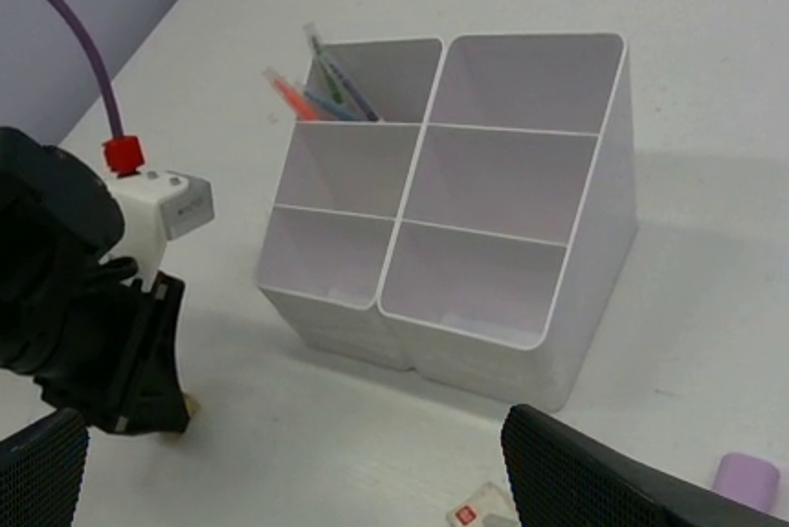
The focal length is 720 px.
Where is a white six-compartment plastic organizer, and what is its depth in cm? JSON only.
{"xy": [476, 346], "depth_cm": 36.3}
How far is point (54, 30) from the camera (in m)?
0.862
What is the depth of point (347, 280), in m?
0.485
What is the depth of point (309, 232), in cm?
45.7
